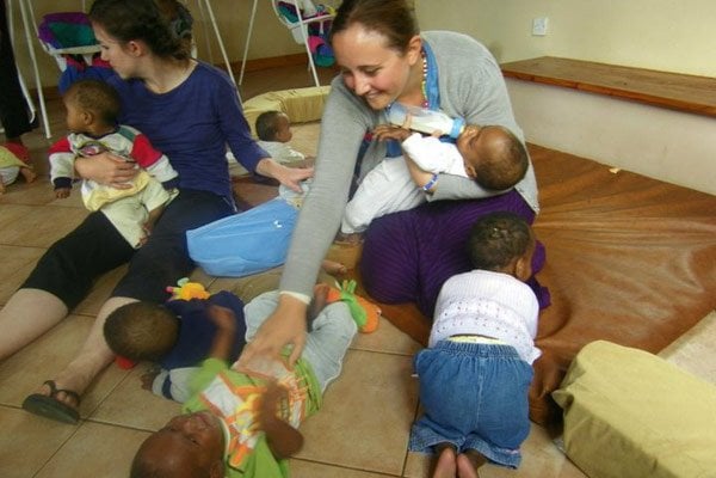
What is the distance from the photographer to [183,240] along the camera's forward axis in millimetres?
1707

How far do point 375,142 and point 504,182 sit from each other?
0.43m

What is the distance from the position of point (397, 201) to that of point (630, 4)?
203 centimetres

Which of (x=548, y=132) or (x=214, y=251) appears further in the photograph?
(x=548, y=132)

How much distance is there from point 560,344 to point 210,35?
468 cm

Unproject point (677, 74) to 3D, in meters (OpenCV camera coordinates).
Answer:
(1.59, -0.82, 2.55)

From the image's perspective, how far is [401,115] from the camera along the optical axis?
4.60 feet

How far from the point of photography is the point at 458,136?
4.58ft

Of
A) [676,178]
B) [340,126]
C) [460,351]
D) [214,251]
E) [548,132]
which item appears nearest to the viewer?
[460,351]

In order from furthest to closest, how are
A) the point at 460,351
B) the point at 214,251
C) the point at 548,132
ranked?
1. the point at 548,132
2. the point at 214,251
3. the point at 460,351

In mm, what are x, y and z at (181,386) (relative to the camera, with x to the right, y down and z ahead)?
(-427, 357, 1244)

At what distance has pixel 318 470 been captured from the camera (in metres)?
1.13

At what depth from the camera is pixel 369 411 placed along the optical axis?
126cm

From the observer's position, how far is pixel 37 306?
1.53 metres

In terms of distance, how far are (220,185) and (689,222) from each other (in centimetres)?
167

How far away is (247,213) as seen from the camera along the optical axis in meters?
1.75

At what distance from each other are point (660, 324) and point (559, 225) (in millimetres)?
555

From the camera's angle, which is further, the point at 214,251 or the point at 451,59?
the point at 214,251

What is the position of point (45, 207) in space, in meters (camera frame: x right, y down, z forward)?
(-1.49, -0.15, 2.45)

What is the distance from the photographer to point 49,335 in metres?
1.59

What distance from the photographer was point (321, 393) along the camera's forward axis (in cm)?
127

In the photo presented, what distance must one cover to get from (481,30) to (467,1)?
0.25 m
